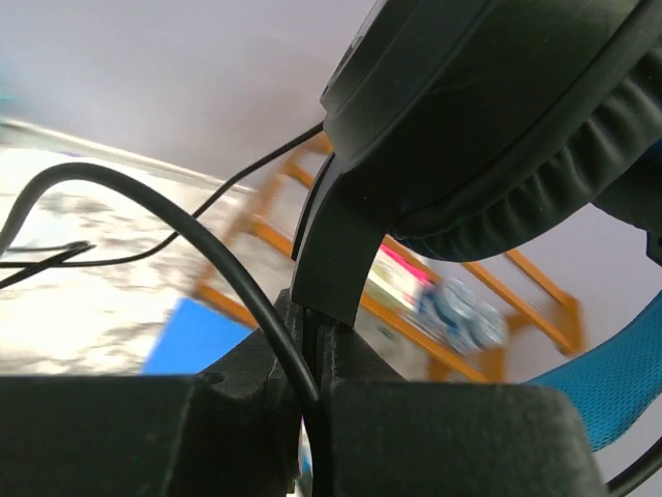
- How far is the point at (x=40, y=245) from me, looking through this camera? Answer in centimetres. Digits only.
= 49.1
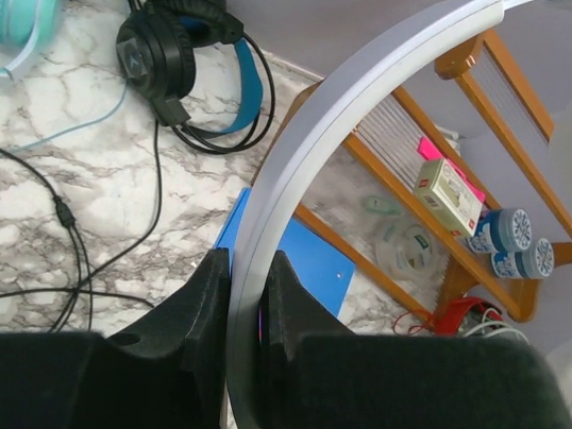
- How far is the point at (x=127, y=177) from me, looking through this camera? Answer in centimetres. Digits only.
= 48.8
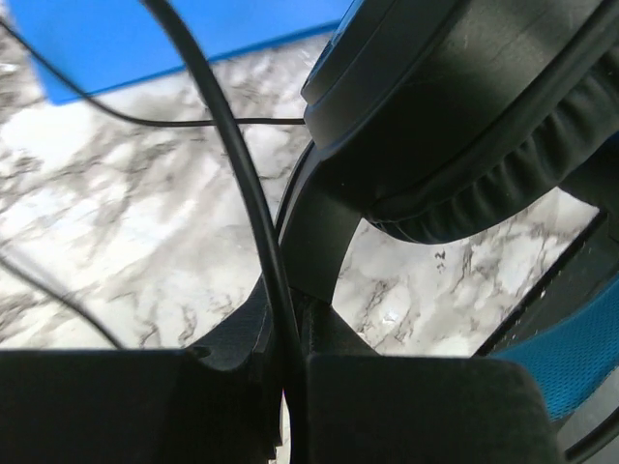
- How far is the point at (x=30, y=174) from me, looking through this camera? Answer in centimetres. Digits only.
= 23.9
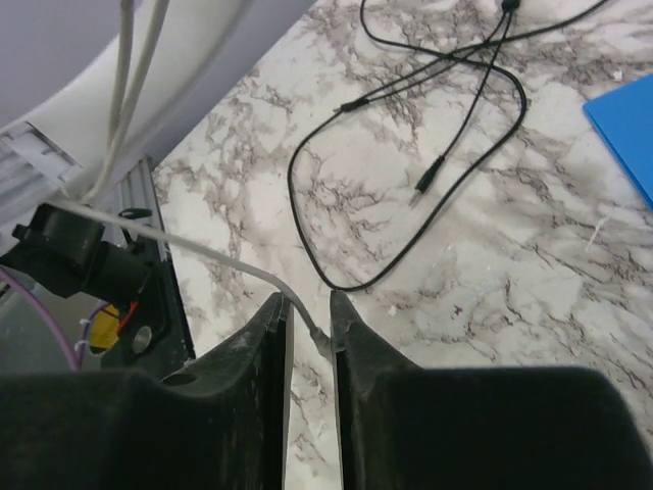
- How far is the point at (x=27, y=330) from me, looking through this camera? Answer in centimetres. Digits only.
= 62.8
